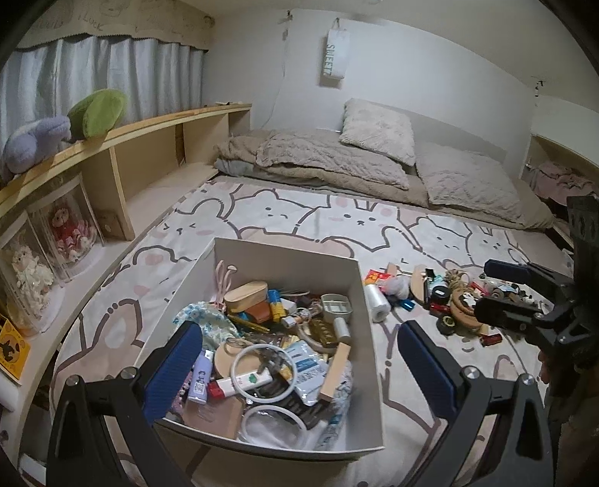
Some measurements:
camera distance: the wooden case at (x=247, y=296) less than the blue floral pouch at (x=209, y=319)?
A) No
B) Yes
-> A)
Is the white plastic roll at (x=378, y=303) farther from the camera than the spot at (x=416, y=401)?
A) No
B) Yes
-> B)
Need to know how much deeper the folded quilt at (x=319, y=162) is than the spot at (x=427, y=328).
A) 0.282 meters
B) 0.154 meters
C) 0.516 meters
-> C)
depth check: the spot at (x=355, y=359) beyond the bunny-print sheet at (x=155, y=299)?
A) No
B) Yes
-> A)
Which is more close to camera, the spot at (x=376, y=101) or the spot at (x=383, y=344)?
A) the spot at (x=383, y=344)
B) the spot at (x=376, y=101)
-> A)
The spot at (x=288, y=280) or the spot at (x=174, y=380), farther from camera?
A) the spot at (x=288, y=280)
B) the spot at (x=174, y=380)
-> A)
